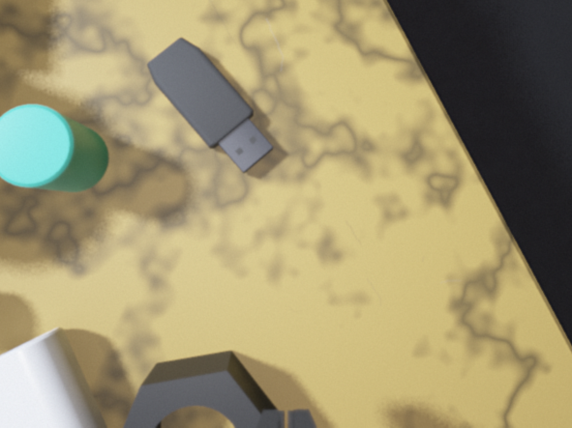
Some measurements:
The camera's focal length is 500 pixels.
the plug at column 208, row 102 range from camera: 148 millimetres
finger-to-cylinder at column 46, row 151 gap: 84 millimetres
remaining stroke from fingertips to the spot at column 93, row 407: 25 millimetres
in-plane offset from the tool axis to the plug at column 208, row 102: Left 22 millimetres / up 62 millimetres
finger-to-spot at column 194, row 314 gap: 50 millimetres
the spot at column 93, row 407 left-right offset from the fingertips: Left 53 millimetres
